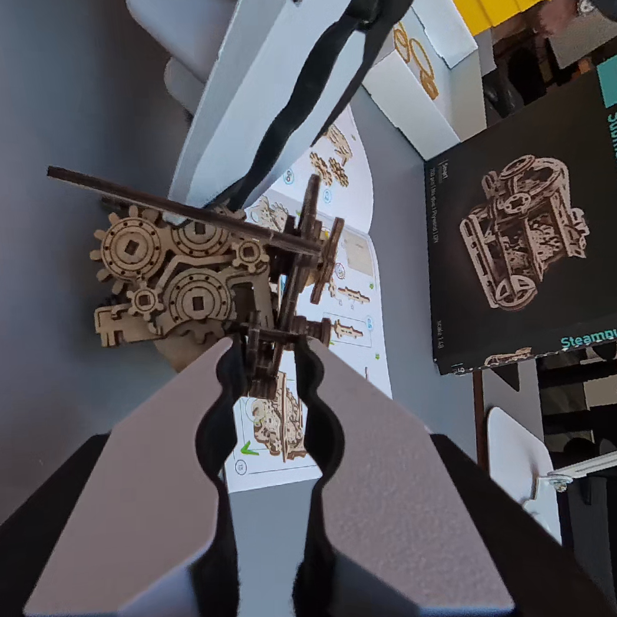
Q: Let me know how far beyond the spot at pixel x=374, y=375 the spot at pixel x=563, y=401 sits along the viewing direction.
1) 255.9 centimeters
2) 135.1 centimeters
3) 37.7 centimeters
4) 71.3 centimeters
A: 1
Q: Let me know how far beyond the spot at pixel x=71, y=579 the spot at pixel x=263, y=431 sits along the viewing direction.
1) 14.9 centimeters
2) 22.8 centimeters
A: 1
Q: Let me know how far beyond the spot at pixel x=246, y=236 the spot at pixel x=307, y=499 sits along the viewing direction.
1) 7.4 centimeters
2) 4.3 centimeters
A: 1
Q: Distance of the spot at pixel x=560, y=8 from the lens?
1) 64.5 centimeters
2) 95.8 centimeters
3) 142.4 centimeters
A: 3
Q: Give an estimate of the distance between the spot at pixel x=71, y=579 and the spot at pixel x=246, y=236.
1) 47.0 centimeters
2) 4.8 centimeters
3) 10.3 centimeters
4) 22.0 centimeters
A: 3
Q: I want to know how far the spot at pixel x=307, y=499 is from the spot at pixel x=374, y=375.
1) 4.8 centimeters
2) 40.3 centimeters
3) 19.9 centimeters
4) 9.8 centimeters
A: 4
